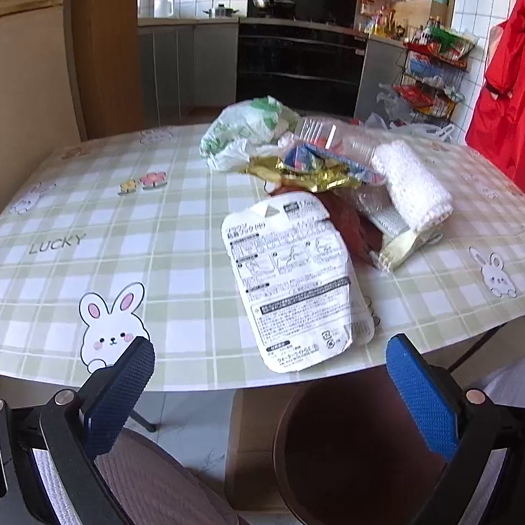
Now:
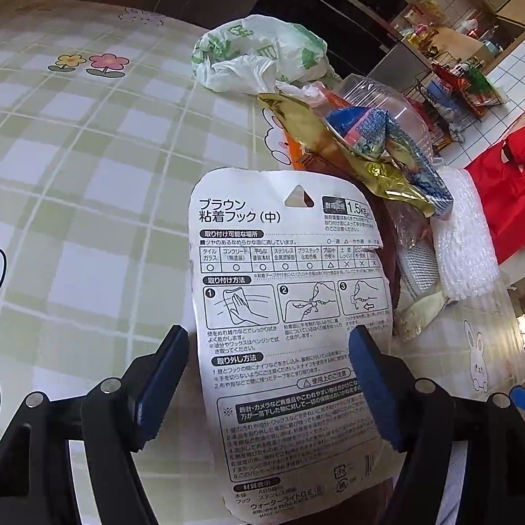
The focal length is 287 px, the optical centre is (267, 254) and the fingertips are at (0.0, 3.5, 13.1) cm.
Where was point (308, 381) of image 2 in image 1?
[295, 290]
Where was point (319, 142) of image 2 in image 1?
[281, 178]
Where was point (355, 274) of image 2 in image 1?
[313, 235]
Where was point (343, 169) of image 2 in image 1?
[298, 186]
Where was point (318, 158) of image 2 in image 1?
[282, 187]
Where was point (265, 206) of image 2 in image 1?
[256, 221]
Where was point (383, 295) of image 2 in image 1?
[336, 240]
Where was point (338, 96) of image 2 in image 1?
[298, 138]
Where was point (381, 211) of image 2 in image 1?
[331, 198]
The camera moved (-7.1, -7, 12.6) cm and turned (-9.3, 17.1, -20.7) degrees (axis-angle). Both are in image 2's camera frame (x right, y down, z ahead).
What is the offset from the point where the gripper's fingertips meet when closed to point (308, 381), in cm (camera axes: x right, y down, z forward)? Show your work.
In image 1: (295, 290)
Lens distortion: large, but it mostly cancels out here
Corrected for the turn = (295, 290) rotated by (9.3, -17.1, 20.7) degrees = (204, 236)
Parallax in y = 236 − 381 = -145 px
Pixels from centre = 236 − 254 = -18 px
Depth = (focal length × move down − pixels from centre × move ahead) ÷ parallax = (287 × (-7) − (-18) × 12.6) ÷ (-145) = (-2009 − (-226.8)) ÷ (-145) = -1782.2 ÷ (-145) = 12.3 cm
Right of the camera ≈ 1.9 cm
Down from the camera ≈ 5.9 cm
Offset = (right, down, depth) − fingertips = (1.9, 5.9, 12.3) − (0.0, 3.5, 13.1) = (1.9, 2.4, -0.8) cm
Between the fingers? no
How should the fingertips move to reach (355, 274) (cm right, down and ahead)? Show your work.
In image 1: (313, 235)
Lens distortion: small
Corrected for the turn = (313, 235) rotated by (9.3, -17.1, 20.7) degrees = (241, 191)
Parallax in x = 241 − 355 = -114 px
Pixels from centre = 241 − 267 = -26 px
Depth = (focal length × move right − pixels from centre × move ahead) ÷ parallax = (287 × (-7.1) − (-26) × 12.6) ÷ (-114) = (-2037.7 − (-327.6)) ÷ (-114) = -1710.1 ÷ (-114) = 15.0 cm
Right of the camera = (x − centre x) × depth ÷ focal length = (355 − 267) × 15.0 ÷ 287 = 4.6 cm
Down from the camera = (y − centre y) × depth ÷ focal length = (274 − 254) × 15.0 ÷ 287 = 1.0 cm
Offset = (right, down, depth) − fingertips = (4.6, 1.0, 15.0) − (0.0, 3.5, 13.1) = (4.6, -2.5, 1.9) cm
Between the fingers? no
